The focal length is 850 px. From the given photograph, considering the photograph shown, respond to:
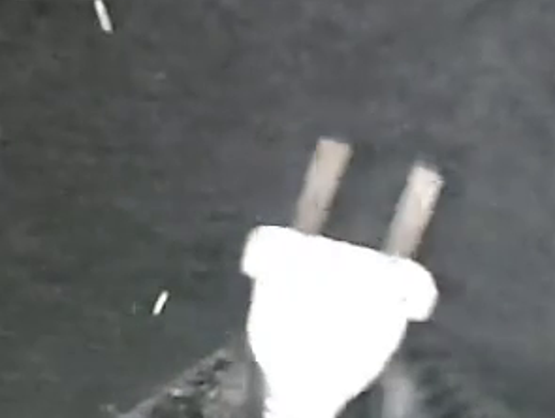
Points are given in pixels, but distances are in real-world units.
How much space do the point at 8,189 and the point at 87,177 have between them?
0.011 meters

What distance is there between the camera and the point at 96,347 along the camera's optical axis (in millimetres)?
123

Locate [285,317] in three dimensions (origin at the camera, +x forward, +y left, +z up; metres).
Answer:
(0.113, -0.001, -0.014)

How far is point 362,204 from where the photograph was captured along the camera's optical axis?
0.117 m

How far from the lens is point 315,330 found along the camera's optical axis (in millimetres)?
113

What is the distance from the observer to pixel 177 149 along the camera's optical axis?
0.118 meters

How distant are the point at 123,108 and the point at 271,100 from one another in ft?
0.066

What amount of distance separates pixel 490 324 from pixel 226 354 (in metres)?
0.037

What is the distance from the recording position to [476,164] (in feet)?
0.378

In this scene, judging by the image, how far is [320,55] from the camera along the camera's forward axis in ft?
0.377

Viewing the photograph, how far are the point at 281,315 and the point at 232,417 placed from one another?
1.5cm

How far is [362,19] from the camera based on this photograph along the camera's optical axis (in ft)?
0.373

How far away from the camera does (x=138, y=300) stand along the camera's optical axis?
0.122 meters

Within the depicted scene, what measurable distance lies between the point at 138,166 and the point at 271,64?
0.023 meters

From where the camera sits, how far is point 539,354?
0.119 m

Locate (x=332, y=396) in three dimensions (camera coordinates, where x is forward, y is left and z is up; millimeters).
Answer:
(114, -7, -25)

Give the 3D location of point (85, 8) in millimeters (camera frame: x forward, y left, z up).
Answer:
(116, 25, 26)
